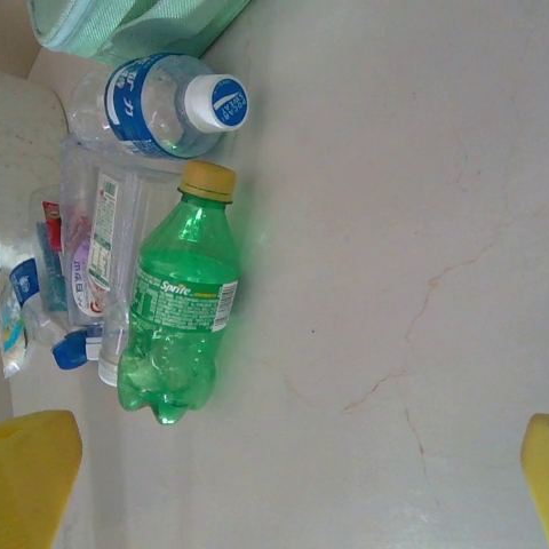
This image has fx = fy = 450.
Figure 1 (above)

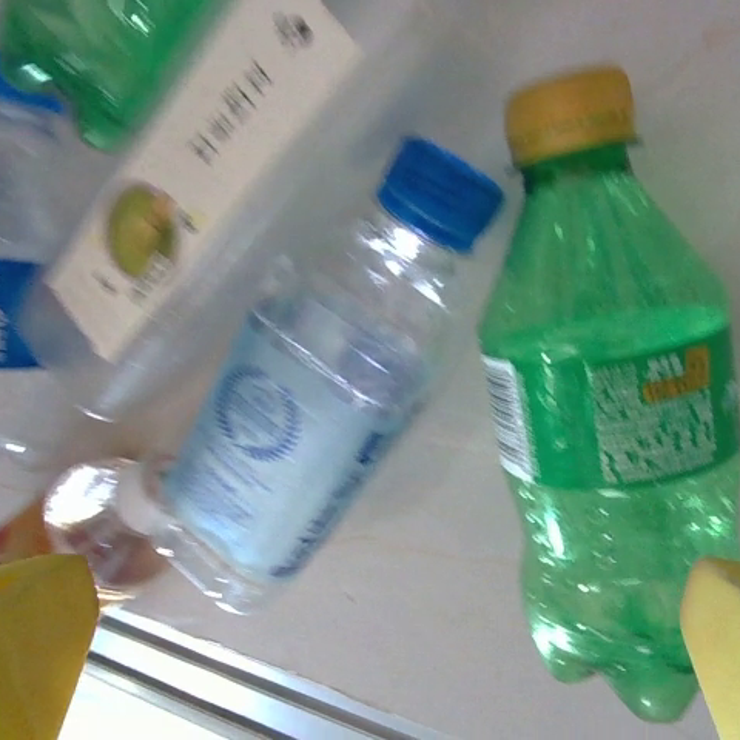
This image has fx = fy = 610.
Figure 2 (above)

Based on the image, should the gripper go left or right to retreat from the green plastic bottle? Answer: Right.
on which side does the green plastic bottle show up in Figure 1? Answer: Left.
